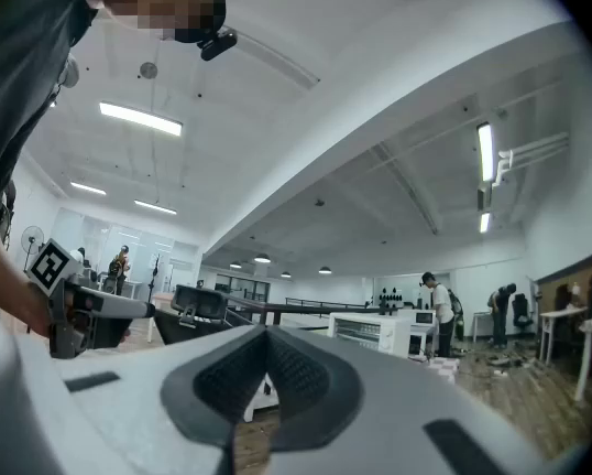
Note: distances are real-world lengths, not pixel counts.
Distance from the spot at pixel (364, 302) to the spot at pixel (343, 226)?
3.01 metres
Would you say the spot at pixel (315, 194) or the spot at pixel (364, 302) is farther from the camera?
the spot at pixel (364, 302)
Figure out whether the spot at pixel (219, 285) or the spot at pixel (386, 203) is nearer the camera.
the spot at pixel (386, 203)
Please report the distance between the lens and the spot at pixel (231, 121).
2.37 metres
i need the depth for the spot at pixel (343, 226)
5.68 metres
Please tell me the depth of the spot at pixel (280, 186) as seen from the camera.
1.71 metres
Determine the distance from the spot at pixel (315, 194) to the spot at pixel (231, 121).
2.51 metres
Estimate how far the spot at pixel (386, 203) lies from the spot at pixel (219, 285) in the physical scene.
6.73 metres
